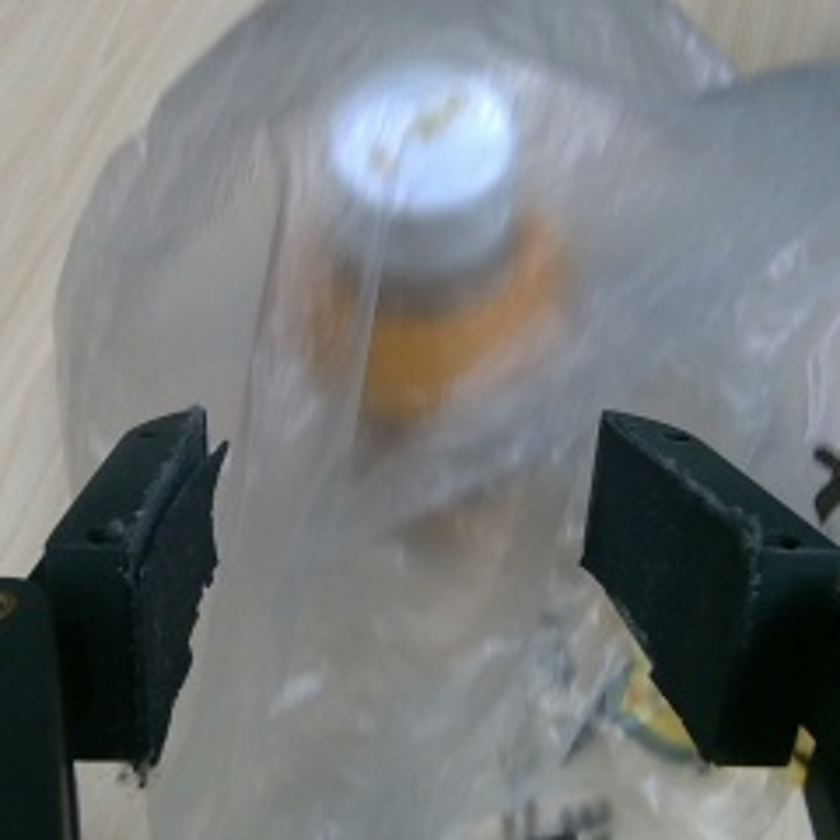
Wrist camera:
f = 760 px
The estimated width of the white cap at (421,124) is 0.027 m.
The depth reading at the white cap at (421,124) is 0.118 m.
